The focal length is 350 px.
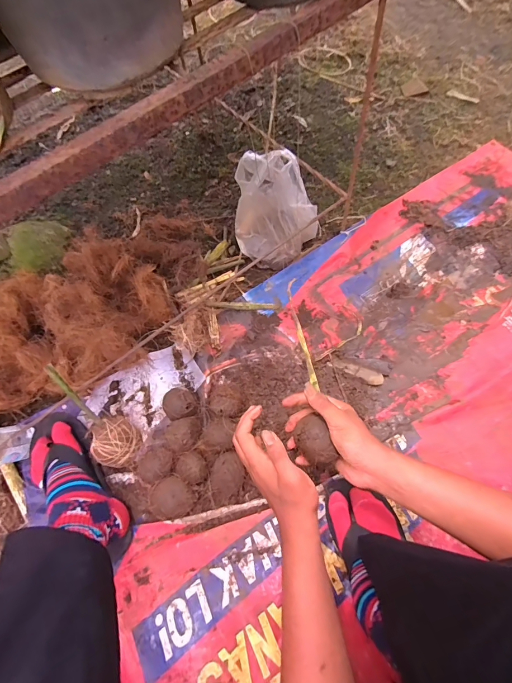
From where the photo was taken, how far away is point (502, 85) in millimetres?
1135

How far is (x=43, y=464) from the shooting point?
63.0cm

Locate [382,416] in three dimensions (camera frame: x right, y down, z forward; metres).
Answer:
(0.251, 0.149, 0.691)

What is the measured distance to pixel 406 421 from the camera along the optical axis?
0.684 meters

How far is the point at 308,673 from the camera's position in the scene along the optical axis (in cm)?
33.9

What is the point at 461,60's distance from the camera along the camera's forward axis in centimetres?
119.5

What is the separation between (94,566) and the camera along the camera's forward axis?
0.450 meters

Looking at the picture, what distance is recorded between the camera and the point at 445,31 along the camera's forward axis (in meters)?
1.306

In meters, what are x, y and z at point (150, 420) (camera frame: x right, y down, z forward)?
(-0.215, 0.161, 0.708)

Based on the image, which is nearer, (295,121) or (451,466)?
(451,466)

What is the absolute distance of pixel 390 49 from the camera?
1258 millimetres

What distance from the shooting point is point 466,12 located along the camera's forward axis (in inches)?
53.96

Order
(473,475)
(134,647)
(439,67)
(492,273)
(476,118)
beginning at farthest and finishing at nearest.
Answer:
(439,67) > (476,118) > (492,273) > (473,475) > (134,647)

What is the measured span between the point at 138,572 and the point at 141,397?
0.311 metres

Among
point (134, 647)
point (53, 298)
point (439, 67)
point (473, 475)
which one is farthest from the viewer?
point (439, 67)

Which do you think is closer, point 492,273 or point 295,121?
point 492,273

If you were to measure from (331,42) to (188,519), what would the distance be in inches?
62.76

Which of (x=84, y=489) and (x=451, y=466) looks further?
(x=451, y=466)

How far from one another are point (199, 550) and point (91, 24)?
2.301 ft

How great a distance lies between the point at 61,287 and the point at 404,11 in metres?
1.709

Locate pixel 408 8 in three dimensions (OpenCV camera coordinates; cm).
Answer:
(62.5, -136.3, 142.2)

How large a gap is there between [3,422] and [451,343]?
3.165 feet

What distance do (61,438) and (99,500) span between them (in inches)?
5.57
